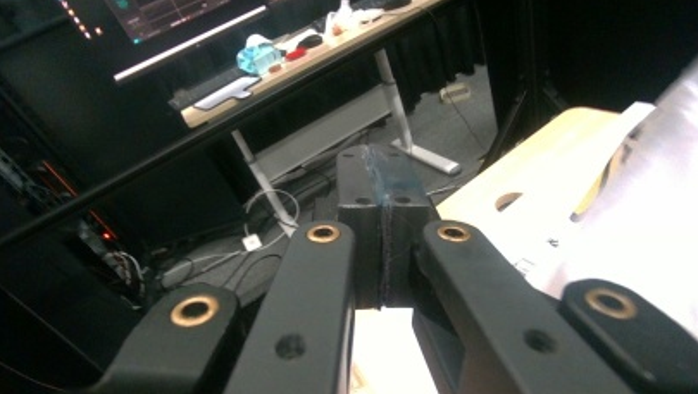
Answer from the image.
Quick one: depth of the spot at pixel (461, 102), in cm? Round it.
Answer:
Roughly 223cm.
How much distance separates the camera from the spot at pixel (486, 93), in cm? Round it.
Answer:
I'd say 221cm.
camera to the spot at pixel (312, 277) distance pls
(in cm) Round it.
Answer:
The spot at pixel (312, 277) sits about 7cm away.
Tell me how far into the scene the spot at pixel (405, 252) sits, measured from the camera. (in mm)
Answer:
Looks like 90mm.
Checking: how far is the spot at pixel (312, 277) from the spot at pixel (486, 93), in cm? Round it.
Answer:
Estimated: 238cm.
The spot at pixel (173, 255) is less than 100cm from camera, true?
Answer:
No
